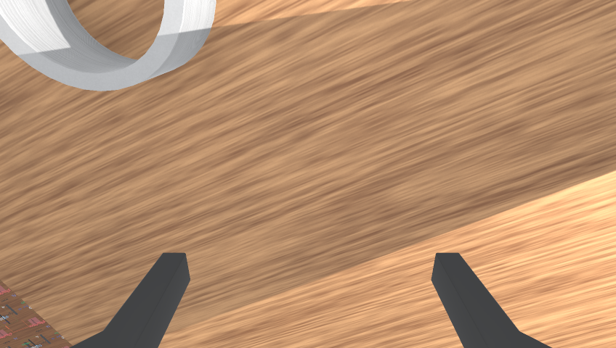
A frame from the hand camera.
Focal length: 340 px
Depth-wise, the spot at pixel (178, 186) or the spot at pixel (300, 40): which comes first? The spot at pixel (300, 40).
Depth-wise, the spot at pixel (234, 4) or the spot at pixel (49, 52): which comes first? The spot at pixel (49, 52).
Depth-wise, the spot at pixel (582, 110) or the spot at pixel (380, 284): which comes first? The spot at pixel (582, 110).
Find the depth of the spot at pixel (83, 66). About 16.2 centimetres.
